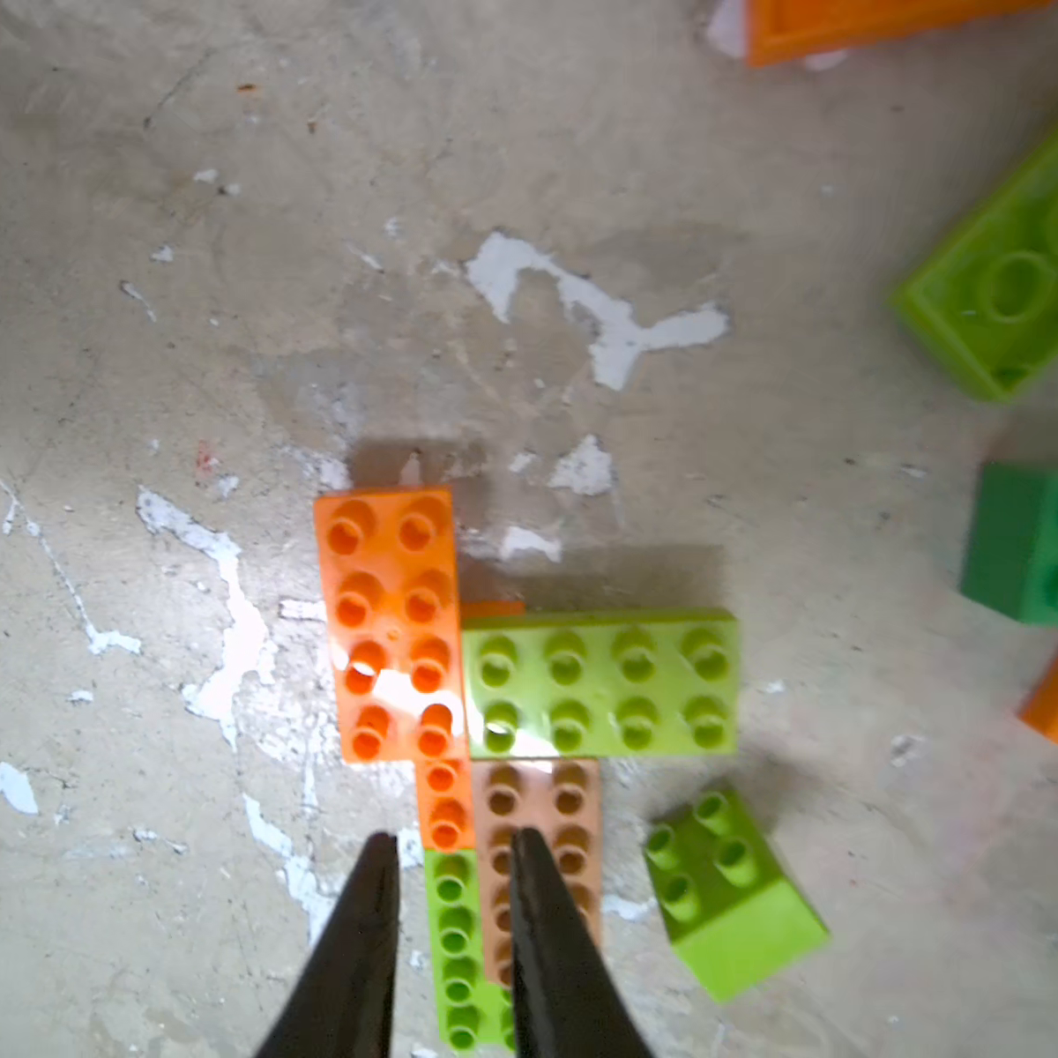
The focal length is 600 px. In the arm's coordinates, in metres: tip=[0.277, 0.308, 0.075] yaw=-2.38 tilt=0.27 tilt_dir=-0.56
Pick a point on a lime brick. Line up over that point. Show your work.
Lime brick: at (621, 681)
Going straight down, the gripper lands at: (467, 706)
Error right in the image ≈ 0.037 m
Error up in the image ≈ 0.008 m
Image right, in the arm's axes = (cos(yaw), sin(yaw)) = (cos(-2.38), sin(-2.38)) = (-0.724, -0.690)
Image up, in the arm's axes = (-sin(yaw), cos(yaw)) = (0.690, -0.724)
Move = error right · image right + error up · image up = 0.037 · (-0.724, -0.690) + 0.008 · (0.690, -0.724) = (-0.021, -0.031) m
Target = tip + move = (0.277, 0.308) + (-0.021, -0.031) = (0.256, 0.277) m
Distance to move = √((-0.021)² + (-0.031)²) = 0.037 m
Lined up before the move (within 0.02 m)? 0.037 ≥ 0.02, so no
